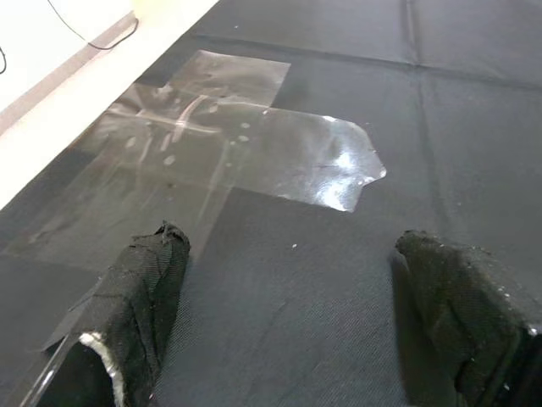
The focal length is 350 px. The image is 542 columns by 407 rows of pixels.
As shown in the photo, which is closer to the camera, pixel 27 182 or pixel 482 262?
pixel 482 262

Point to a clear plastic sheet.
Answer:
[246,144]

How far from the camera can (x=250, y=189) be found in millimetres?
142

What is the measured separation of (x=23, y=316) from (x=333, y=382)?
9.3 cm

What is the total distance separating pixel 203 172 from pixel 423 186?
9.5cm

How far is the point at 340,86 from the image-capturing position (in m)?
0.201

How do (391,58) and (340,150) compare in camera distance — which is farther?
(391,58)

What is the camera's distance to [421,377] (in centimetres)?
9.1

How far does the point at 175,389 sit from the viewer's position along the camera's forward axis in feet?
0.288

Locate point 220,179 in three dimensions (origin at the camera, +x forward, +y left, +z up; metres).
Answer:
(0.146, 0.022, 0.011)

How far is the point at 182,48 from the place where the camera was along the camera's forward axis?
0.778 feet

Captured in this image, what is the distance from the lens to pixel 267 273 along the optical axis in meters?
0.114

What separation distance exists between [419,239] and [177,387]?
0.076 metres

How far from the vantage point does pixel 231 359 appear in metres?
0.094

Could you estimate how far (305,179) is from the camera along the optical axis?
14.7cm

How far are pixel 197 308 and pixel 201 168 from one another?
0.067 meters

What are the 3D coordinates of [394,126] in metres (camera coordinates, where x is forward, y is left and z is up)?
(0.174, -0.062, 0.041)

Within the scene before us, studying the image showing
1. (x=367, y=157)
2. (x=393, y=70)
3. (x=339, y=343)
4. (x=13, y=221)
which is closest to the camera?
(x=339, y=343)
